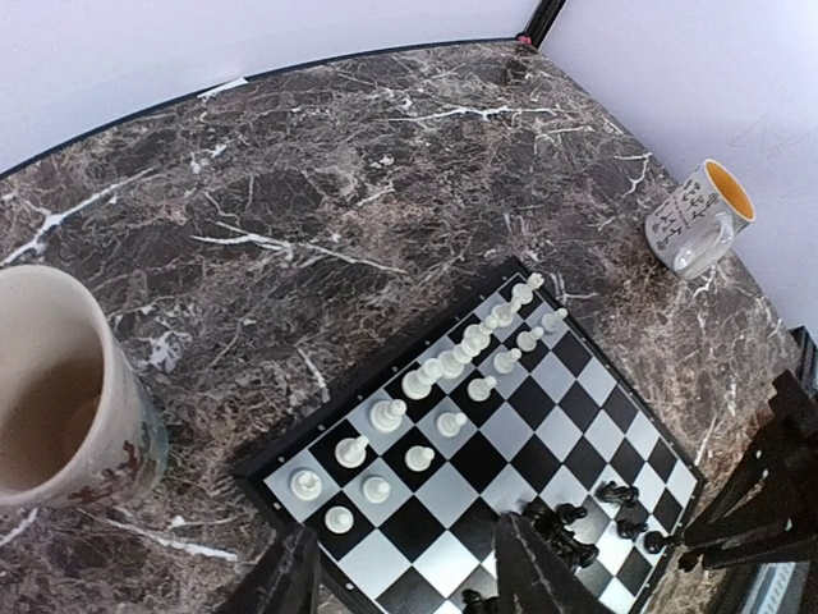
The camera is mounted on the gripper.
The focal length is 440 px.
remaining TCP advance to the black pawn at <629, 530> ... 0.12 m
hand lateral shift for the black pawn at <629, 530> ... 0.17 m to the right
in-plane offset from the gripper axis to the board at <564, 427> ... 0.12 m to the right, then 0.12 m down
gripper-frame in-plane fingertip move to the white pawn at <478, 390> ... 0.05 m to the right, then 0.08 m down
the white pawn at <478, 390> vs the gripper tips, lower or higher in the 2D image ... higher
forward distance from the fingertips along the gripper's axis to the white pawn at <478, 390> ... 0.18 m
